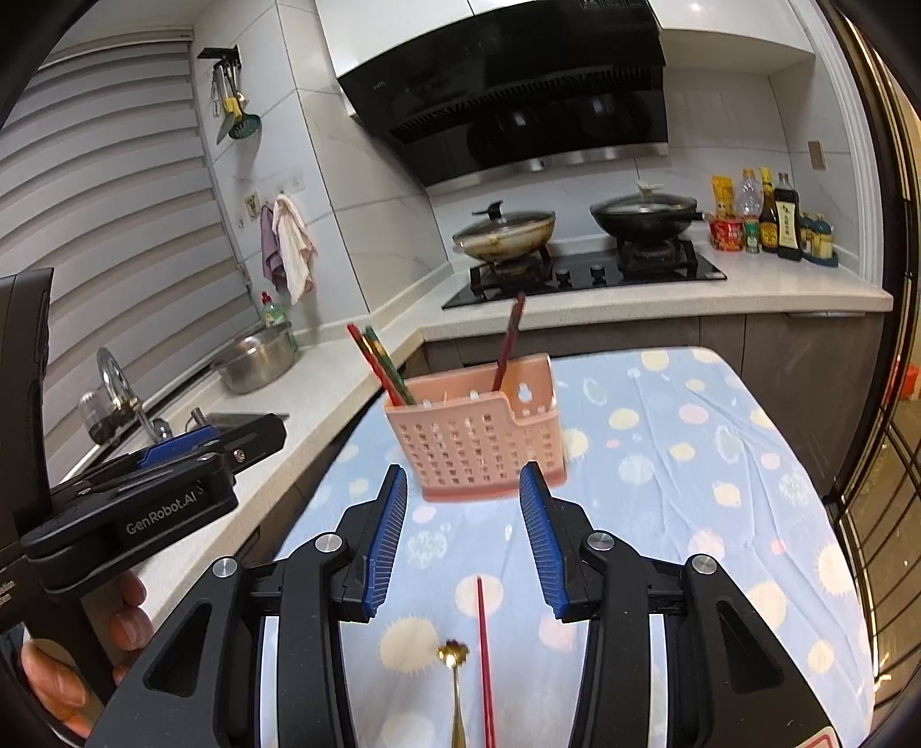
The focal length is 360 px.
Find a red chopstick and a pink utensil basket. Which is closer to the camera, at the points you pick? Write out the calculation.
Red chopstick: at (484, 645), depth ≈ 25.7 cm
Pink utensil basket: at (468, 440), depth ≈ 37.8 cm
Comparison: 25.7 < 37.8
Closer: red chopstick
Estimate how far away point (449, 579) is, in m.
0.33
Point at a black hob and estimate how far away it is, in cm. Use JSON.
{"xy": [535, 274], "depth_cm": 96.8}
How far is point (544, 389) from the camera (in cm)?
39.9
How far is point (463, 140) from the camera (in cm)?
96.3
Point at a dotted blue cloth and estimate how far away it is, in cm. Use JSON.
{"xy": [676, 461], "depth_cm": 37.2}
